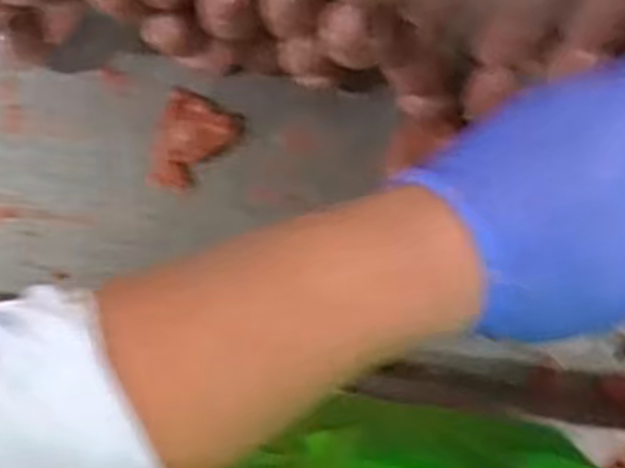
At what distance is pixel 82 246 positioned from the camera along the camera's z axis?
2.082 feet

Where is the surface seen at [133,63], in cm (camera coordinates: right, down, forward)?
(-11.8, -11.3, 63.0)

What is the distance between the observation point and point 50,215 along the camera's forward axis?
63.5 cm

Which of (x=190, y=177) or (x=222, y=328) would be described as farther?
(x=190, y=177)

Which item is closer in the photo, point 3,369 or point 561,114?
point 3,369

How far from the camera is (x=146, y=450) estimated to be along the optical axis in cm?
26.1

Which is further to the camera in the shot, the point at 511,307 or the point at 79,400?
the point at 511,307

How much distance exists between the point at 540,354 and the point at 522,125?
34.4cm

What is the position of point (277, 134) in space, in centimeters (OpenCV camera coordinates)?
(-2.3, -6.4, 62.5)

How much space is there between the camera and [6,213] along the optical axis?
633 millimetres

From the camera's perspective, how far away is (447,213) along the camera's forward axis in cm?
29.7

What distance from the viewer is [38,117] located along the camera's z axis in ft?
2.096

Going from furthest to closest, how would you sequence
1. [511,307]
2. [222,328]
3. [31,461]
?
[511,307], [222,328], [31,461]

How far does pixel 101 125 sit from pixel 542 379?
1.072ft

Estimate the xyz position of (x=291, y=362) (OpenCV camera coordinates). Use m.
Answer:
(-0.006, 0.037, 0.285)

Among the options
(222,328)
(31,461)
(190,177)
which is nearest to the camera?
(31,461)

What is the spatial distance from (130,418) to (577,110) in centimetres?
16.6

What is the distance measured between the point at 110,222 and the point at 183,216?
0.049 metres

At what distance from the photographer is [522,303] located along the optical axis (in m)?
0.302

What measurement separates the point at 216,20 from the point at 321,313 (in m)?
0.253

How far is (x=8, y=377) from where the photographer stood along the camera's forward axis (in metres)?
0.253

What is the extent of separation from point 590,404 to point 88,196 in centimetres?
34.3

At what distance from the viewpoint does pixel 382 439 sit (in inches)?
17.03
